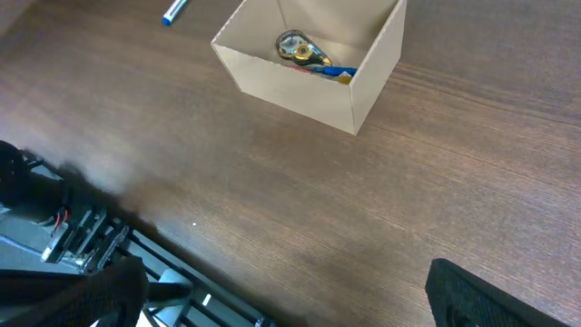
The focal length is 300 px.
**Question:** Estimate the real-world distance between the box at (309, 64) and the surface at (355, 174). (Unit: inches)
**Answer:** 7.3 in

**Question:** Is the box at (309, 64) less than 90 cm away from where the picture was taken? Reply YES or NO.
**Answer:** YES

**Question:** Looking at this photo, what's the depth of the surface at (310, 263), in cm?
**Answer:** 32.9 cm

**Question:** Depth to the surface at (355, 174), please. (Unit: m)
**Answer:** 0.356 m

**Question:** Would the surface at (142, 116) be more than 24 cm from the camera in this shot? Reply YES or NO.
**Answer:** YES

